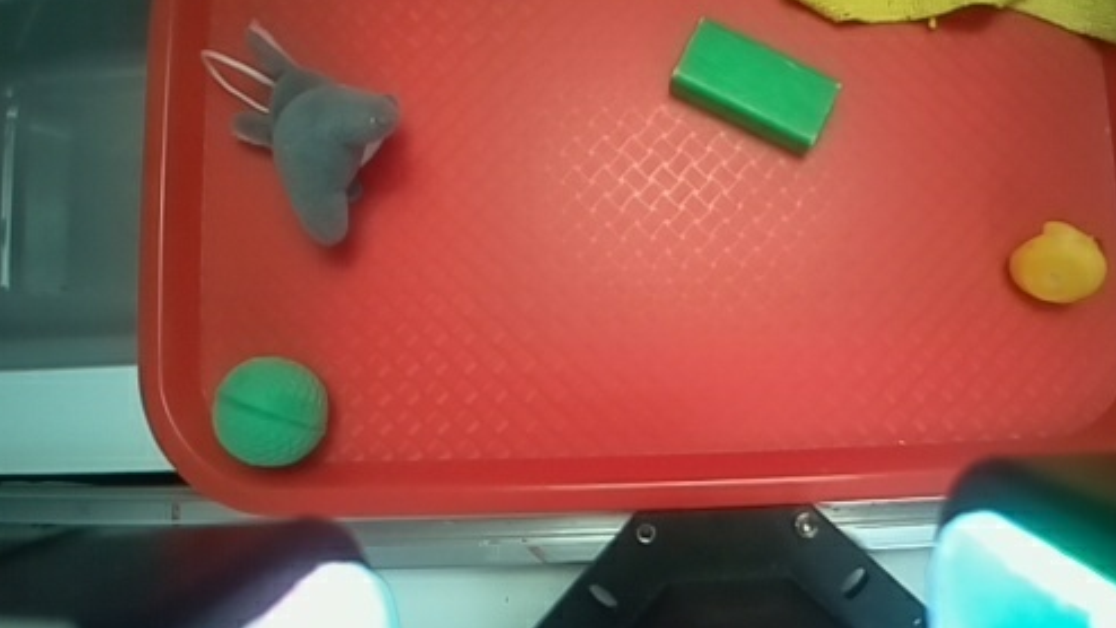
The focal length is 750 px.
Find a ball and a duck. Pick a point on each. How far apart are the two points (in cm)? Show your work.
Ball: pixel (272, 410), depth: about 27.2 cm
Duck: pixel (1058, 263), depth: about 28.3 cm
Offset in the image plane: about 30.3 cm
Depth offset = 28.3 - 27.2 = 1.1 cm
Total distance = sqrt(offset in the image plane^2 + depth offset^2) = sqrt(30.3^2 + 1.1^2) = 30.3 cm
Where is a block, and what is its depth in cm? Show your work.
Location: (755, 89)
Edge pixels: (683, 52), (825, 121)
Apparent span = sqrt((825 - 683)^2 + (121 - 52)^2) = 158 px
True span: about 6.3 cm
Distance = focal length * true span / apparent span = 750 * 6.3 / 158 = 29.9 cm
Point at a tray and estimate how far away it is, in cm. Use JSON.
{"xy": [663, 464], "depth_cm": 29.0}
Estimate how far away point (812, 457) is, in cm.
29.2
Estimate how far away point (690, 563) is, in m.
0.27
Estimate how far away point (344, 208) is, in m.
0.28
